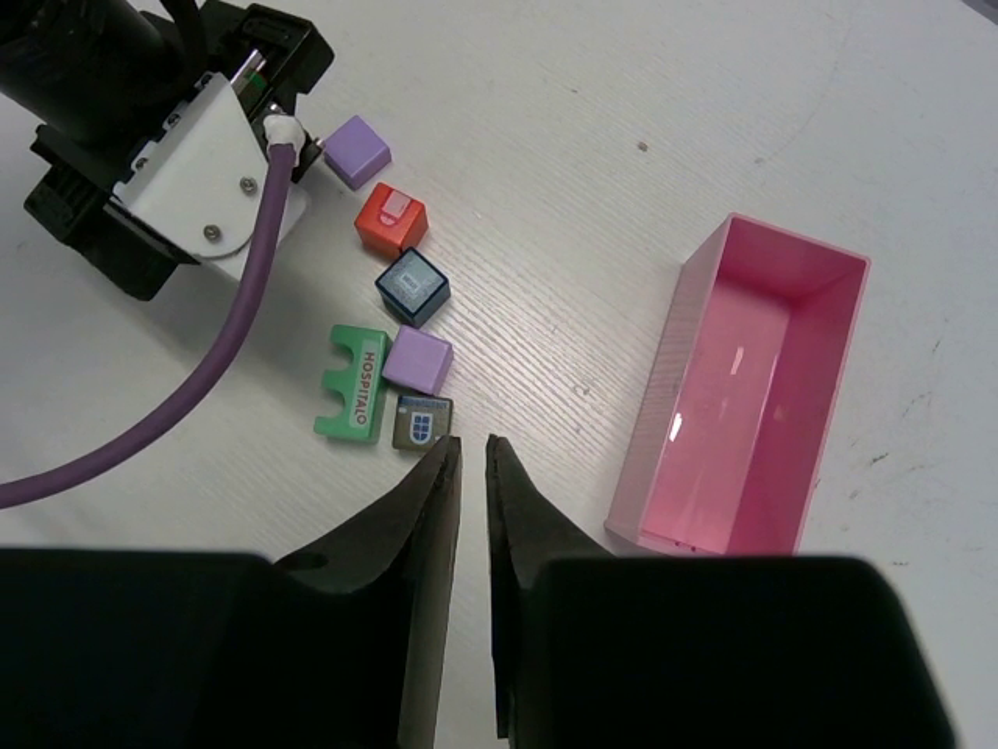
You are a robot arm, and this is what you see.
State the distance between the gripper fingertips and the pink tray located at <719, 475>. In cm, please. No need to be exact.
approximately 24 centimetres
Figure out whether the blue block located at <414, 289> lies left or right of the hand.
left
Determine the left-right offset of the orange block located at <393, 222> from the fingertips. In cm, please. No need to be exact.
5 centimetres to the left
so is the purple block located at <359, 155> left of the tool tip or what
Reply YES or NO.
YES
Along the viewing direction, how far away is the blue block located at <414, 289>? In cm, please. No need to be exact.
approximately 33 centimetres
Would the gripper still be short of the orange block located at <393, 222> after advancing 9.5 centimetres in the direction it points? Reply YES or NO.
YES
How much distance separates the camera from the purple block located at <359, 155>? In cm, please. No need to be exact.
approximately 36 centimetres
